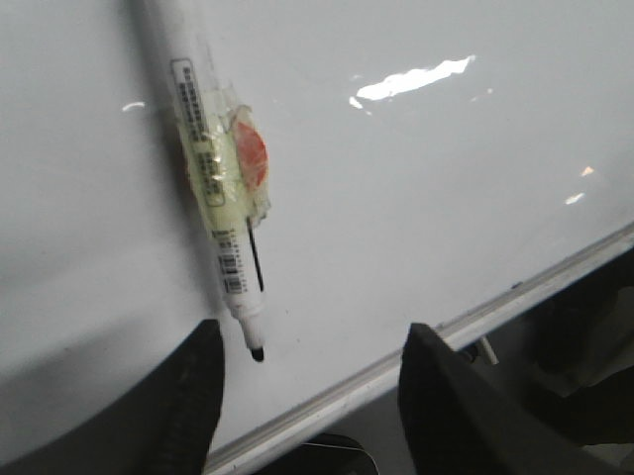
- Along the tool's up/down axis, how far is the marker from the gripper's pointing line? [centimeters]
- Up by 3.7 centimetres
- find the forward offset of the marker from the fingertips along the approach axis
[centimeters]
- 5.3 centimetres
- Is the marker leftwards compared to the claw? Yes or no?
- Yes
